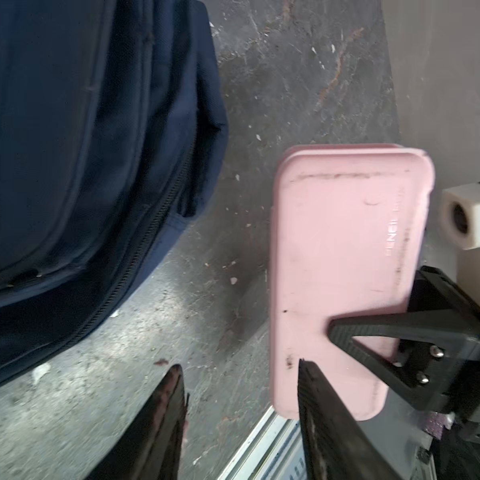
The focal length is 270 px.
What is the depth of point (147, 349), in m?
0.217
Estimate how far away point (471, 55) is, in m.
0.450
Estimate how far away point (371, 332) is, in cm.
16.3
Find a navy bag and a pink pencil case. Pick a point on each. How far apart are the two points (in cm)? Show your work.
Navy bag: pixel (27, 145), depth ≈ 12.1 cm
Pink pencil case: pixel (339, 249), depth ≈ 15.8 cm
Difference across the image ≈ 16.1 cm
Depth difference = 15.8 - 12.1 = 3.7 cm
Straight-line distance = sqrt(difference across the image^2 + depth difference^2) = sqrt(16.1^2 + 3.7^2) = 16.5 cm
